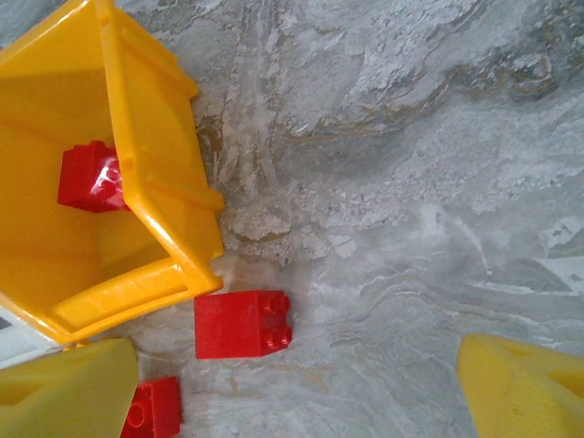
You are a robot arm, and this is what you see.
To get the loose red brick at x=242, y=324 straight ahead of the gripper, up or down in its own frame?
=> Go down.
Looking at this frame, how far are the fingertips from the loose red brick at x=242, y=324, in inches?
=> Estimated at 3.4 inches.
